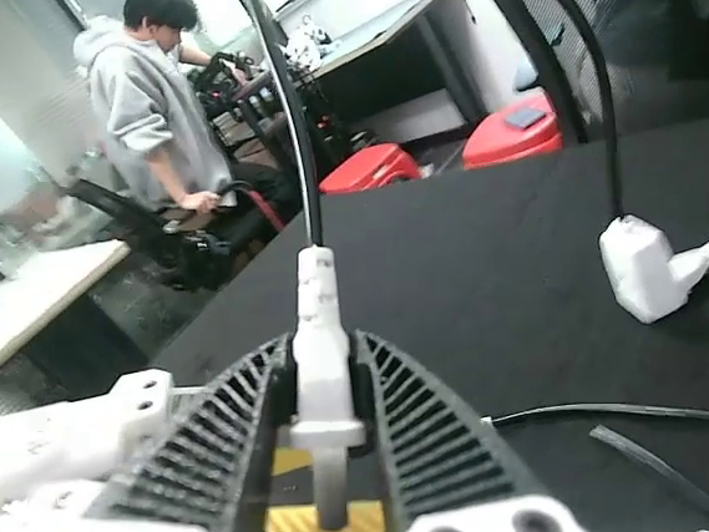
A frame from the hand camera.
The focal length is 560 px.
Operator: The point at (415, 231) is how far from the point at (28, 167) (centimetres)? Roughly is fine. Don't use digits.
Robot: Two hundred thirty-seven centimetres.
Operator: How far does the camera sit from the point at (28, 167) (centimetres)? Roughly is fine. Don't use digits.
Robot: Two hundred thirty-nine centimetres.
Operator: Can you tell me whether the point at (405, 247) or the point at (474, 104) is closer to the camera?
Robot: The point at (405, 247).
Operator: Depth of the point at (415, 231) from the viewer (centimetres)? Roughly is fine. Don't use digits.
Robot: Fifty-two centimetres.
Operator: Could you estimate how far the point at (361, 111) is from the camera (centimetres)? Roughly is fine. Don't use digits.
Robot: Two hundred thirty-two centimetres.
